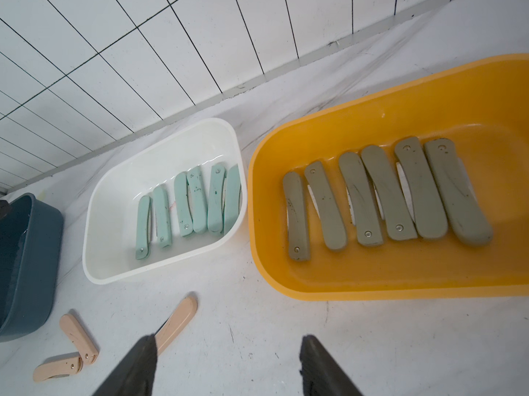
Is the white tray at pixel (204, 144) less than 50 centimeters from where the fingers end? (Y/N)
Y

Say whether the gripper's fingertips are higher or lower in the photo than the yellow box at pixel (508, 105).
lower

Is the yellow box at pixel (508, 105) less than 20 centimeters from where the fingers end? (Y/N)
N

